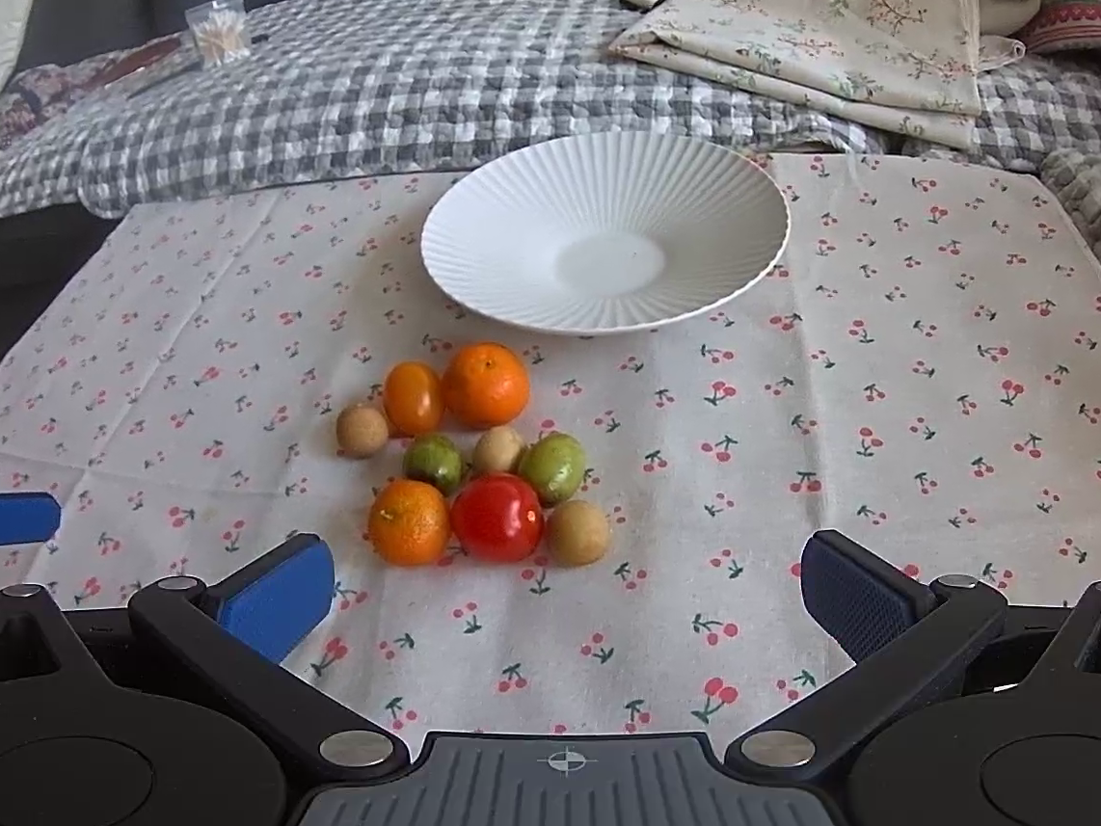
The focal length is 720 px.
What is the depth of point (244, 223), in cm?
55.1
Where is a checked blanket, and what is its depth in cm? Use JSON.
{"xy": [395, 86], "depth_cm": 57.2}
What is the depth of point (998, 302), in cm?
36.4
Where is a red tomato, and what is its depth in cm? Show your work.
Position in the image: (498, 517)
Edge pixels: (448, 518), (544, 518)
Size in the image = 544 − 448 = 96 px
True size ≈ 4.0 cm
Distance = focal length × true size ÷ size in the image = 720 × 4.0 ÷ 96 = 30.0 cm
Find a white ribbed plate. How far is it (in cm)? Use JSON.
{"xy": [723, 192], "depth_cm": 44.0}
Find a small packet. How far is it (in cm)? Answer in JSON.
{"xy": [217, 30], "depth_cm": 69.4}
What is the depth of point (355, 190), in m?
0.555
